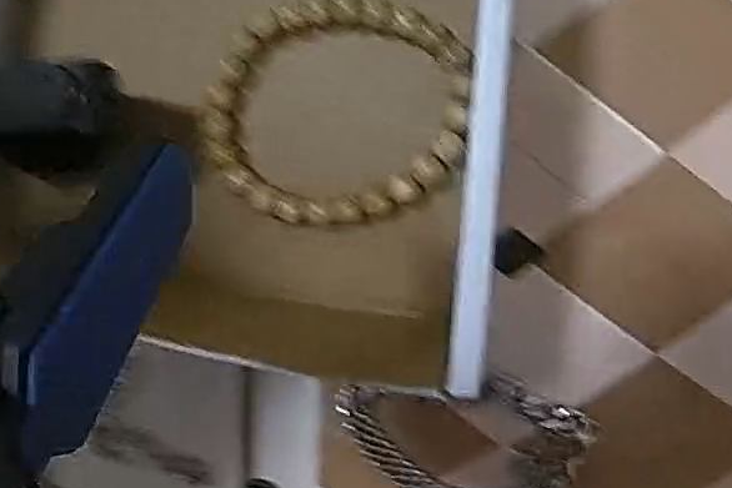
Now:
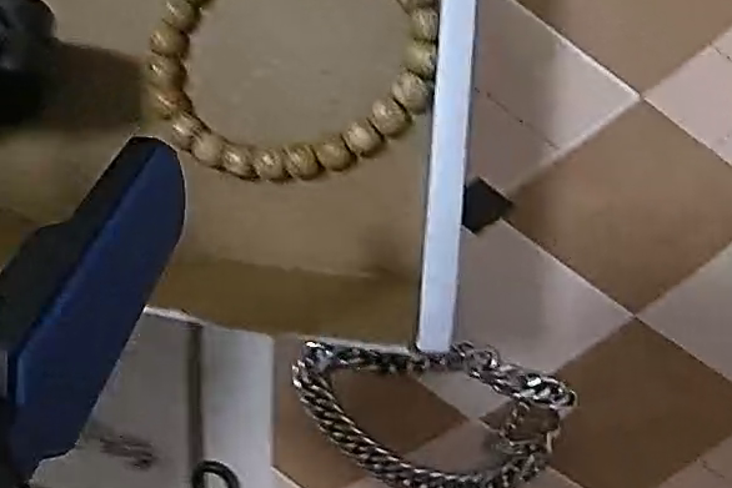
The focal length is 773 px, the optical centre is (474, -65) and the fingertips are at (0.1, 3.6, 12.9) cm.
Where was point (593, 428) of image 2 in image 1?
[615, 456]
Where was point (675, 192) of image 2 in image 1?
[696, 240]
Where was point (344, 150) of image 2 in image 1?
[387, 200]
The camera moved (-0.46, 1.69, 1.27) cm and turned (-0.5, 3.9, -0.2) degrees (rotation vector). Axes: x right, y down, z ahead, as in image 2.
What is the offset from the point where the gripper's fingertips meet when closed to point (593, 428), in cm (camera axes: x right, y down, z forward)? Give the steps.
Same point in image 1: (615, 456)
Lens distortion: too large to triangulate
Depth ≈ 17.4 cm
Right of the camera ≈ 3.2 cm
Down from the camera ≈ 13.2 cm
Offset = (right, down, depth) - fingertips = (3.2, 13.2, 17.4) - (0.1, 3.6, 12.9) = (3.1, 9.6, 4.5) cm
Between the fingers? no
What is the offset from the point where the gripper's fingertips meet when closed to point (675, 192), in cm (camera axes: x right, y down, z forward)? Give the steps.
Same point in image 1: (696, 240)
Lens distortion: too large to triangulate
Depth ≈ 19.4 cm
Right of the camera ≈ 5.4 cm
Down from the camera ≈ 6.9 cm
Offset = (right, down, depth) - fingertips = (5.4, 6.9, 19.4) - (0.1, 3.6, 12.9) = (5.3, 3.3, 6.5) cm
Between the fingers? no
